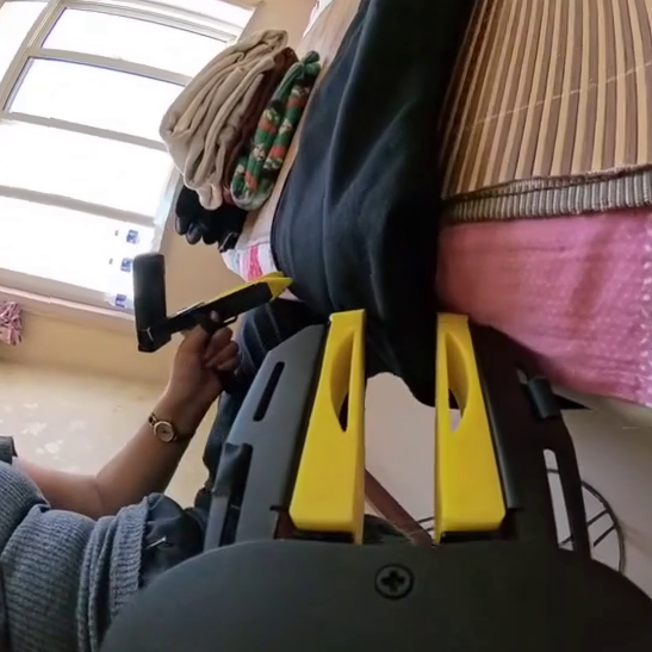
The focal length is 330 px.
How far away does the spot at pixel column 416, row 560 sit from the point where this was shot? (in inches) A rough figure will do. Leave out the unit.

2

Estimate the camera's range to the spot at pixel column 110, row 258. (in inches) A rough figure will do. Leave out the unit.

57

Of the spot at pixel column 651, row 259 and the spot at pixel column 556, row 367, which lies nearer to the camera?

spot at pixel column 651, row 259

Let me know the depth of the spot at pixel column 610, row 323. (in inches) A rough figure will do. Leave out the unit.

3

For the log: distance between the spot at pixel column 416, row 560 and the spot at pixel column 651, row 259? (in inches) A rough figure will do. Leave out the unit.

3

